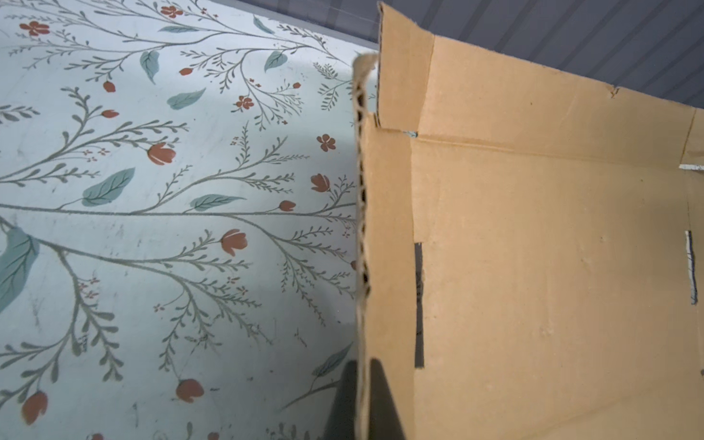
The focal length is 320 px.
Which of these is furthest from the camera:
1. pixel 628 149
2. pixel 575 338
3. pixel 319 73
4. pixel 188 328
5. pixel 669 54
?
pixel 669 54

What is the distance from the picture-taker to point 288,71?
11.34 inches

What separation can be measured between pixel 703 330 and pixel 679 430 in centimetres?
7.9

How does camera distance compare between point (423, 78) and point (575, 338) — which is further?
point (575, 338)

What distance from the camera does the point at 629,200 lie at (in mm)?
229

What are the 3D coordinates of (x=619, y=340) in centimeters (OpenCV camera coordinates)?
(17.5, 7.3, 21.2)

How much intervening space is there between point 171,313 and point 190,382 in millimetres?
33

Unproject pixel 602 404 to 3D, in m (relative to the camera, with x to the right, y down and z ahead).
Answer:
(0.153, 0.104, 0.200)

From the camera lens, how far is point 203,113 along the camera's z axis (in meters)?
0.237

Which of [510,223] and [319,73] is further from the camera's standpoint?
[319,73]

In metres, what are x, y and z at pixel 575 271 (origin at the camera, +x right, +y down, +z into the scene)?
(0.141, 0.030, 0.201)

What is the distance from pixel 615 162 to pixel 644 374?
136 mm

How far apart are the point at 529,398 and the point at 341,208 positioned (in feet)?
0.508

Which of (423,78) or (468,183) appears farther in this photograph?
(468,183)

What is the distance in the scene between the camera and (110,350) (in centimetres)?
15.9

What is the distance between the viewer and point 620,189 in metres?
0.225

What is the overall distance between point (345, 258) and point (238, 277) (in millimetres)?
68

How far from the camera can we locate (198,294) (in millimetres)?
182

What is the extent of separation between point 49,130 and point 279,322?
174 mm

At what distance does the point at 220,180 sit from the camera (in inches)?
8.56

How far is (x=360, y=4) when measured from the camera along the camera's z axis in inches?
14.13

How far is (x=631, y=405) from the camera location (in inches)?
8.27

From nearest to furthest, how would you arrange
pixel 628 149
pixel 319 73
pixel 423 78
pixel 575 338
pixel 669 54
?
1. pixel 423 78
2. pixel 575 338
3. pixel 628 149
4. pixel 319 73
5. pixel 669 54
